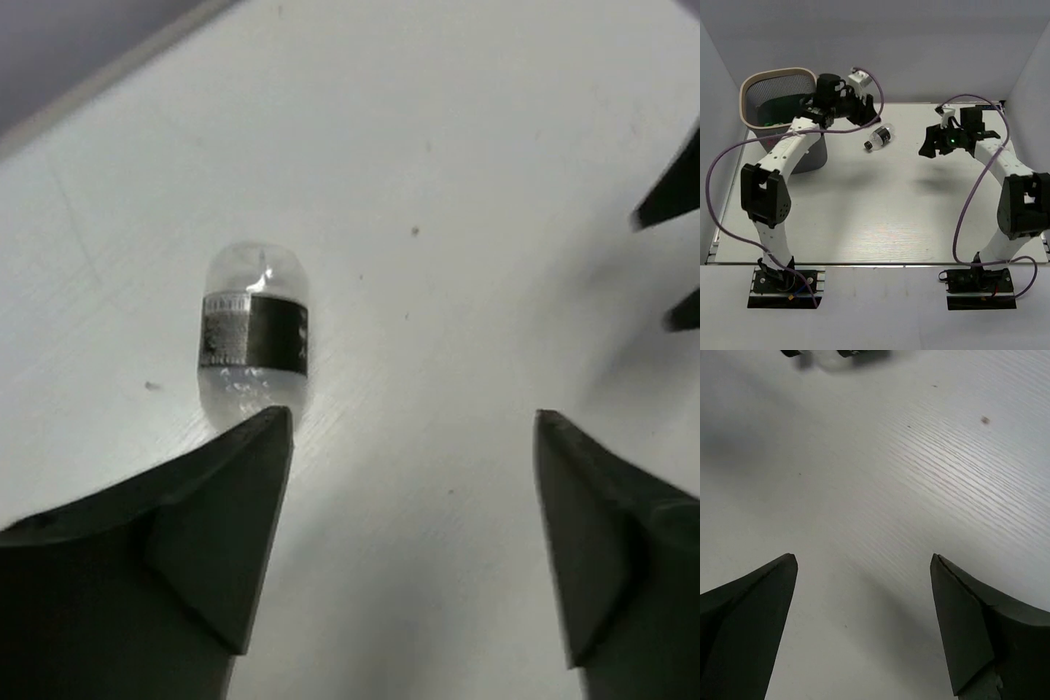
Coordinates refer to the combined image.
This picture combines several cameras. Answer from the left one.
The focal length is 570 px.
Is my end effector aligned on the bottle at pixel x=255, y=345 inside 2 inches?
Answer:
No.
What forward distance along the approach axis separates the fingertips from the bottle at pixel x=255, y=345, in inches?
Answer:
5.0
